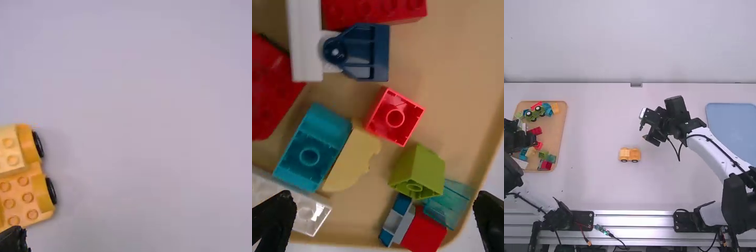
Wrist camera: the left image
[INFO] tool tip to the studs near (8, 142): 17 cm
